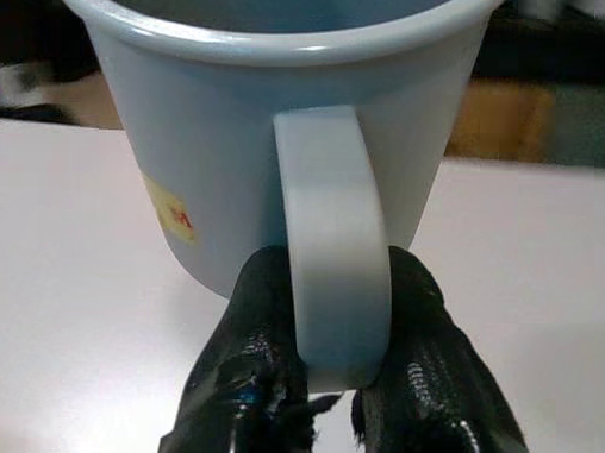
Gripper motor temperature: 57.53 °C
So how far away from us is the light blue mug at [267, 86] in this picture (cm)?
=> 7.1
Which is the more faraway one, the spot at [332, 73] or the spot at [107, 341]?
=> spot at [107, 341]
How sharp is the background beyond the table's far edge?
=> Blurry and out of focus.
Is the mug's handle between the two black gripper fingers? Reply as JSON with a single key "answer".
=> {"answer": "yes"}
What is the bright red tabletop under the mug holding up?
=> The tabletop is white, not red; a mug sits on it.
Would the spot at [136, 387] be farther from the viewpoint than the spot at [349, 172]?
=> yep
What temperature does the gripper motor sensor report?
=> The gripper motor temperature is 57.53 °C.
